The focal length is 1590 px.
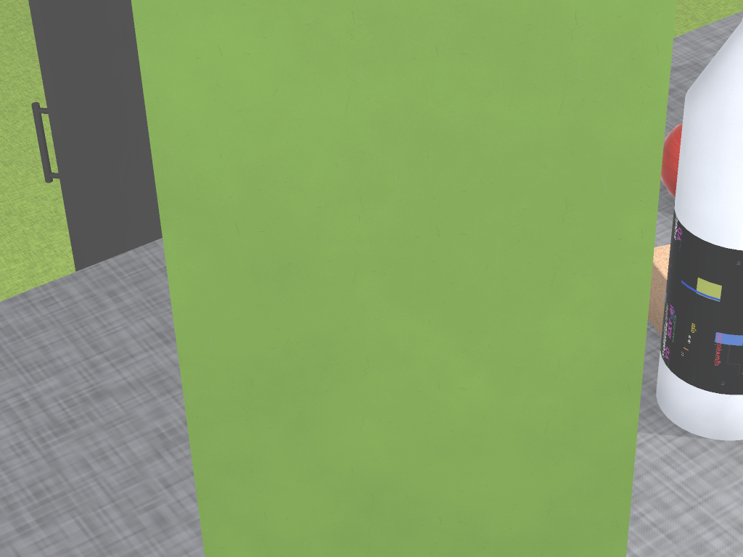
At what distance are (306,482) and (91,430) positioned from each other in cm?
35.5

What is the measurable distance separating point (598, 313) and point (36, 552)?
1.501 ft

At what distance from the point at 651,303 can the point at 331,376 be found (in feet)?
1.576

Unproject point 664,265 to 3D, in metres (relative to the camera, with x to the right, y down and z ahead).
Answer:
(0.209, -0.009, 1.134)

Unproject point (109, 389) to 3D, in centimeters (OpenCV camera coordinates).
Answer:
(-18.5, 7.9, 112.2)

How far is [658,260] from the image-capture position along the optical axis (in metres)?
1.139

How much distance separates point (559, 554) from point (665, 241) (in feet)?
1.662

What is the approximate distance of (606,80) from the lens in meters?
0.630

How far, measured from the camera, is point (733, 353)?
1016 mm

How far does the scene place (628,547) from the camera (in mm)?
984

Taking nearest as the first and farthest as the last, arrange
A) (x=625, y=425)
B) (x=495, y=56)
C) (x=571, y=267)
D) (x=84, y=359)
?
(x=495, y=56) → (x=571, y=267) → (x=625, y=425) → (x=84, y=359)

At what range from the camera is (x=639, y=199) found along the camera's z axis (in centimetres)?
66.2

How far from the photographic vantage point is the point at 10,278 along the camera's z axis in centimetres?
263.9

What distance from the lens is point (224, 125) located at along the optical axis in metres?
0.654

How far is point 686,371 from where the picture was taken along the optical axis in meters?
1.043

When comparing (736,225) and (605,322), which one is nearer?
(605,322)

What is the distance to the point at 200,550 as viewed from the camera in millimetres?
993

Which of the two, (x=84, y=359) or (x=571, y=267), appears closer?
(x=571, y=267)

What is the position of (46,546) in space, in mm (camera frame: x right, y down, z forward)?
(-204, 169, 1001)

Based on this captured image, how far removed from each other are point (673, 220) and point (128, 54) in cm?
155.0

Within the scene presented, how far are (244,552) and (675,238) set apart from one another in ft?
1.207

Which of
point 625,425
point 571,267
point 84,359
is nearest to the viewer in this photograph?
point 571,267
